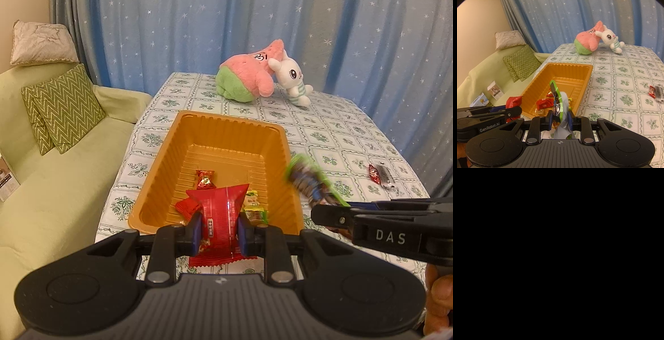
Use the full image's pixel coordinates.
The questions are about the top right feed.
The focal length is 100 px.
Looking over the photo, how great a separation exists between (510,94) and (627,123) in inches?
43.88

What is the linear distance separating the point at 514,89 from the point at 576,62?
86.6 centimetres

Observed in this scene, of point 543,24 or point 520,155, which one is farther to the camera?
point 543,24

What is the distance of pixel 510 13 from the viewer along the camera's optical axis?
3.193 feet

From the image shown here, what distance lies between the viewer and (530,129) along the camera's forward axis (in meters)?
0.070

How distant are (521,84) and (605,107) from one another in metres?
1.029

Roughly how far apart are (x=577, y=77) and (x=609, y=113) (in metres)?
0.207

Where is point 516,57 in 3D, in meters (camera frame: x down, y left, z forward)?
(-0.403, 0.550, 1.095)

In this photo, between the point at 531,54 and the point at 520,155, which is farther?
the point at 531,54

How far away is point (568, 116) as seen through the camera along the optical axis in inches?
4.86

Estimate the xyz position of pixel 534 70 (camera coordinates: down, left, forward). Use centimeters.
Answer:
(-24.9, 34.7, 123.2)

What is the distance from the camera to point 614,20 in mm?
560

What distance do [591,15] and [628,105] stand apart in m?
0.796

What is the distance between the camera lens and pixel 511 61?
106.8 centimetres

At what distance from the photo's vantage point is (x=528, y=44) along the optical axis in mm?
1294

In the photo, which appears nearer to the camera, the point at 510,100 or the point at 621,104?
the point at 510,100

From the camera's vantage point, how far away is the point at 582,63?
0.492 meters

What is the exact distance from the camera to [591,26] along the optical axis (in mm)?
753

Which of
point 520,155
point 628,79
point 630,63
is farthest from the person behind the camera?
point 630,63

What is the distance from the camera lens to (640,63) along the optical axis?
1.245 ft

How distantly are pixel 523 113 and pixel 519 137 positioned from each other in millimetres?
219

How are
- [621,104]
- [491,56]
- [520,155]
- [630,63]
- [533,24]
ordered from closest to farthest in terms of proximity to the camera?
[520,155]
[621,104]
[630,63]
[491,56]
[533,24]

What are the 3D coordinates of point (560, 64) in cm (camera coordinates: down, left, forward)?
(-11.1, -0.3, 41.5)
